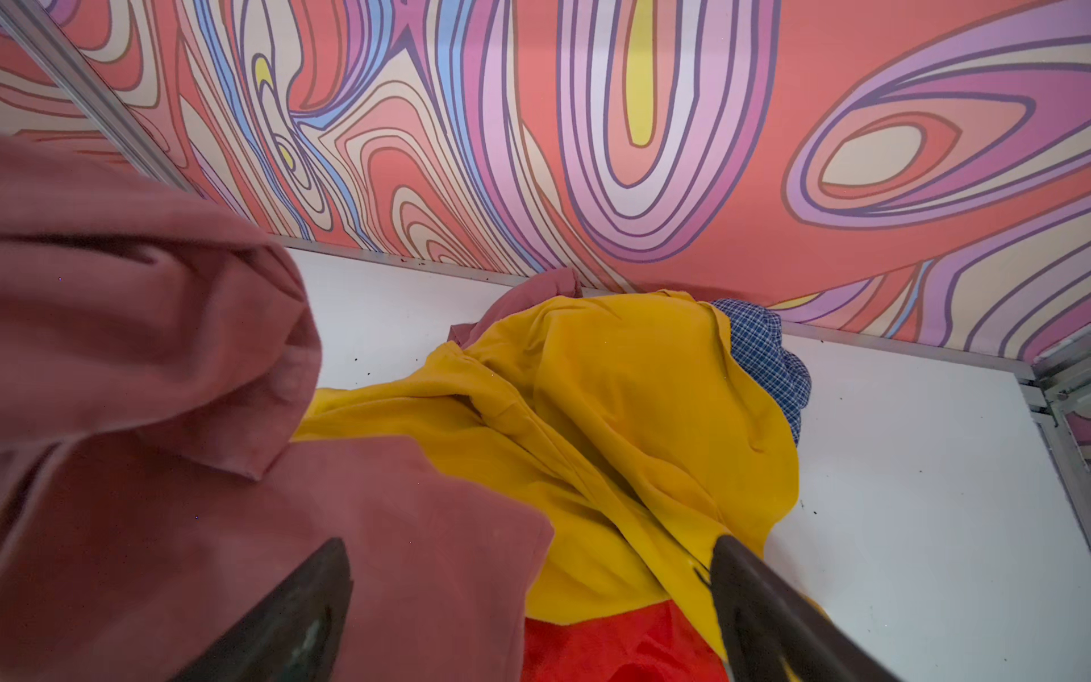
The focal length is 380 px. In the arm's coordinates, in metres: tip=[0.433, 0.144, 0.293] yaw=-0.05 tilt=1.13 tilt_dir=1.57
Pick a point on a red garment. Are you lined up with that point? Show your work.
Red garment: at (645, 645)
Spot straight below the gripper: (550, 613)
Error right in the picture: about 0.060 m
Error up in the picture: about -0.014 m
Picture right, in the arm's axes = (cos(yaw), sin(yaw)) = (cos(-0.05), sin(-0.05)) = (0.999, -0.050)
Picture up, in the arm's axes = (-sin(yaw), cos(yaw)) = (0.050, 0.999)
Move = error right * picture right + error up * picture up = 0.060 * (0.999, -0.050) + (-0.014) * (0.050, 0.999) = (0.059, -0.017) m
Goal = tip + move = (0.433, 0.144) + (0.059, -0.017) = (0.492, 0.127) m
Length of the move = sqrt(0.059^2 + (-0.017)^2) = 0.061 m
Lined up (within 0.02 m)? 0.061 >= 0.02, so no
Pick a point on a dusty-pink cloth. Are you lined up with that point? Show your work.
Dusty-pink cloth: at (558, 282)
Spot straight below the gripper: (550, 613)
Error right in the picture: about 0.022 m
Error up in the picture: about 0.285 m
Picture right, in the arm's axes = (cos(yaw), sin(yaw)) = (cos(-0.05), sin(-0.05)) = (0.999, -0.050)
Picture up, in the arm's axes = (-sin(yaw), cos(yaw)) = (0.050, 0.999)
Move = error right * picture right + error up * picture up = 0.022 * (0.999, -0.050) + 0.285 * (0.050, 0.999) = (0.036, 0.284) m
Goal = tip + move = (0.433, 0.144) + (0.036, 0.284) = (0.469, 0.428) m
Length of the move = sqrt(0.036^2 + 0.284^2) = 0.286 m
Lined up (within 0.02 m)? 0.286 >= 0.02, so no
